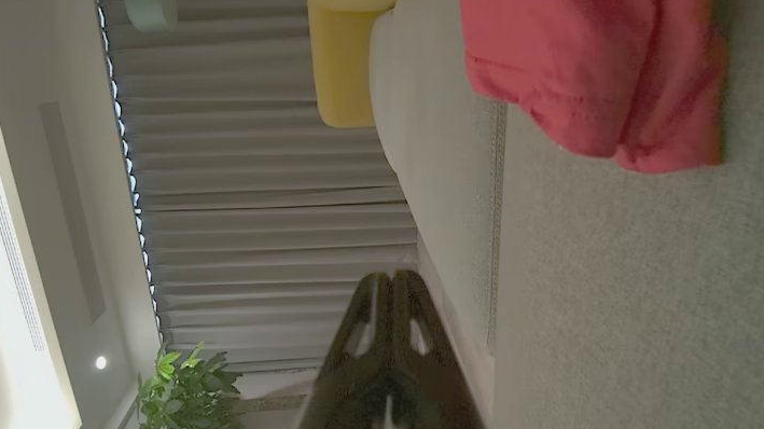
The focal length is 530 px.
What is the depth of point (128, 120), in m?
3.632
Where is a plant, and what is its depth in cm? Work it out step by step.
Location: (186, 395)
Opposite edges: (142, 414), (231, 409)
Span in pixels = sqrt((231 - 142)**2 + (414 - 409)**2) = 89 px
Physical span ~ 56.9 cm
Depth = focal length * physical span / span in pixels = 530 * 56.9 / 89 = 338.8 cm
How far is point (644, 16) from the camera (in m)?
0.149
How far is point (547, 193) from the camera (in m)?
0.284
